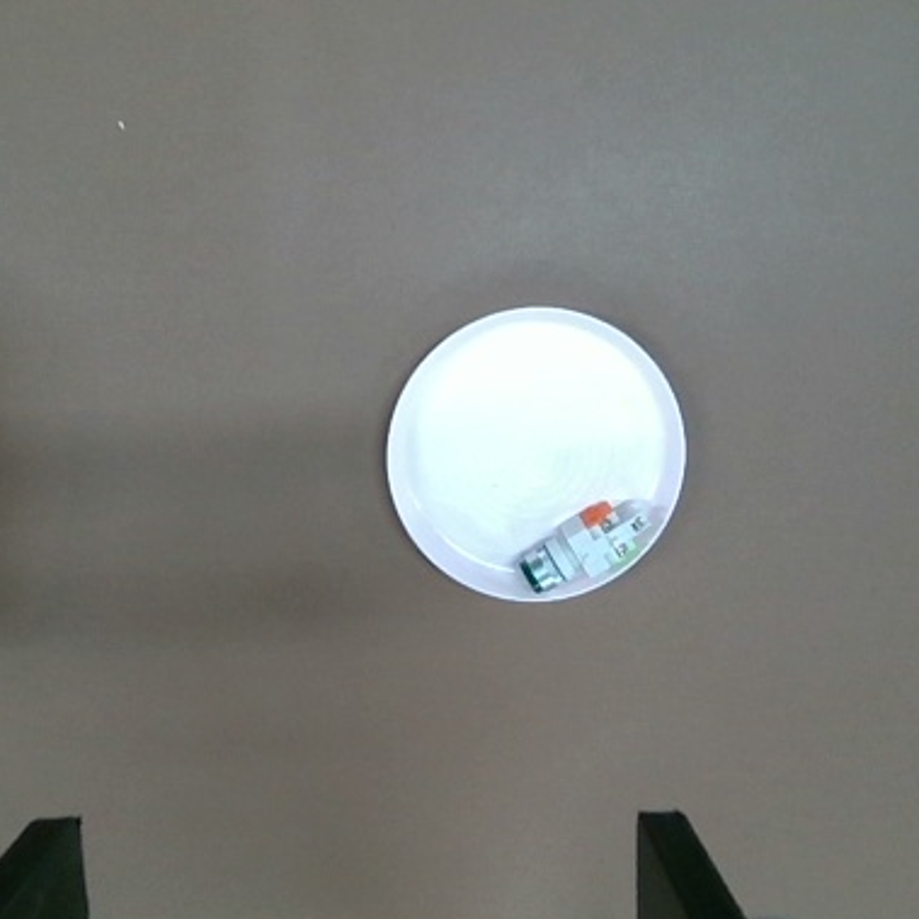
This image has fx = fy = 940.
**Question:** Up or down in my own frame, to aim at the plate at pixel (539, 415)?
**Answer:** up

**Question:** How far forward must the end effector still travel before its fingertips come level with the plate? (in cm) Digits only.
**Answer:** 43.7

**Question:** Tell me the sideways distance I'd have to cover to line up with the plate. (in cm) Digits only. Use signs: + is right.
**Answer:** 8.8

